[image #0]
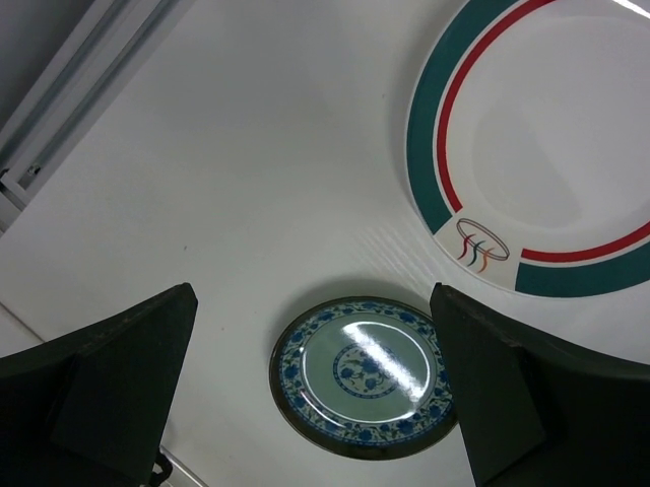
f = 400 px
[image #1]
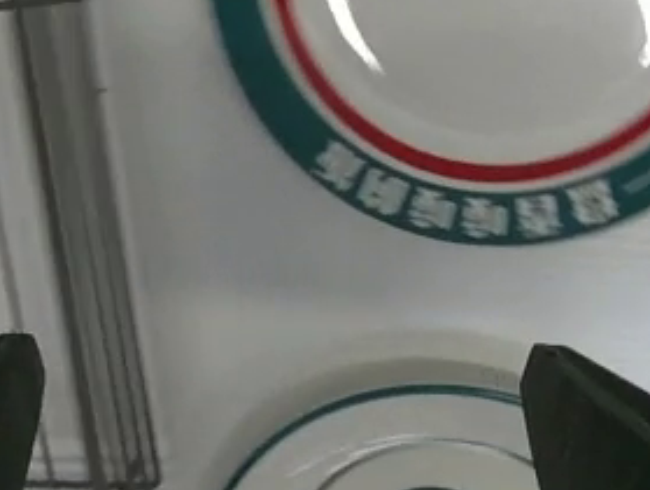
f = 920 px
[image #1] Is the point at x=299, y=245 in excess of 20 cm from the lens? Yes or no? yes
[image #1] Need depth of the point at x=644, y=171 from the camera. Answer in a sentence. In camera coordinates, the point at x=644, y=171 has a depth of 31.7 cm.
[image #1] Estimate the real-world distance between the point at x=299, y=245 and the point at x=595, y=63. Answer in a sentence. The 3D distance between the point at x=299, y=245 and the point at x=595, y=63 comes to 12.3 cm.
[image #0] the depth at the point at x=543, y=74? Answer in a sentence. The point at x=543, y=74 appears at a camera distance of 22.7 cm.
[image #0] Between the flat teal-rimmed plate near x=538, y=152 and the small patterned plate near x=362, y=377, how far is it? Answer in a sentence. As the crow flies, the small patterned plate near x=362, y=377 to the flat teal-rimmed plate near x=538, y=152 is 20.5 cm.
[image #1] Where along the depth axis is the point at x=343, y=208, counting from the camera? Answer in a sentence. From where the picture was taken, the point at x=343, y=208 is about 34.0 cm away.
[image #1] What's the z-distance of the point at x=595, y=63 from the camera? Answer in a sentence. Looking through the camera, the point at x=595, y=63 is about 31.2 cm away.
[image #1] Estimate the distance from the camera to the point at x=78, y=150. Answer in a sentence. The picture puts the point at x=78, y=150 at a depth of 34.9 cm.
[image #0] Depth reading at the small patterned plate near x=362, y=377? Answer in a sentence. Along the camera's viewing axis, the small patterned plate near x=362, y=377 is 31.6 cm out.
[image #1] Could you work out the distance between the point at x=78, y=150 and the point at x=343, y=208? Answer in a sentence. The distance separating the point at x=78, y=150 and the point at x=343, y=208 is roughly 10.5 cm.
